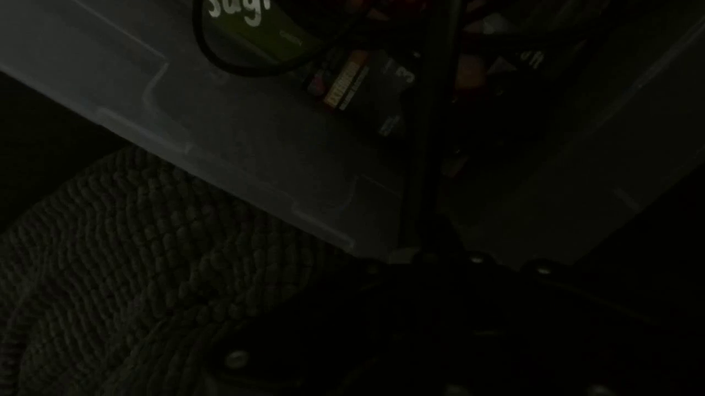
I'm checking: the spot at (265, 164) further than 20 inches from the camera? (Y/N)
N

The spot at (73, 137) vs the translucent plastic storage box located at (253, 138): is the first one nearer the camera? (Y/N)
N

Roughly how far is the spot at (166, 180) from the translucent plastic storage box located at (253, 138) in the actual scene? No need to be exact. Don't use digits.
three inches

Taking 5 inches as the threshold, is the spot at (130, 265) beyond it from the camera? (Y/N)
Y

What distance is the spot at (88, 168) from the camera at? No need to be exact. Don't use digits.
thirteen inches

